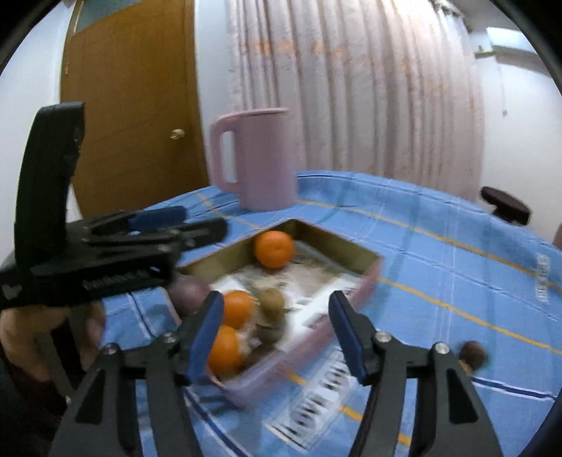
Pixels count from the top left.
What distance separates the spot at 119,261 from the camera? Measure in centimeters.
7.7 centimeters.
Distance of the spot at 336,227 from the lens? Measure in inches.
14.4 inches.
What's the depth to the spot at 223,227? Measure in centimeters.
14.8 centimeters.
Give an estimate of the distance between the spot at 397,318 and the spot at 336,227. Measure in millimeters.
209 millimeters.
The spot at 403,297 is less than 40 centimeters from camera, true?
Yes.
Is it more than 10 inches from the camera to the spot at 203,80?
Yes.
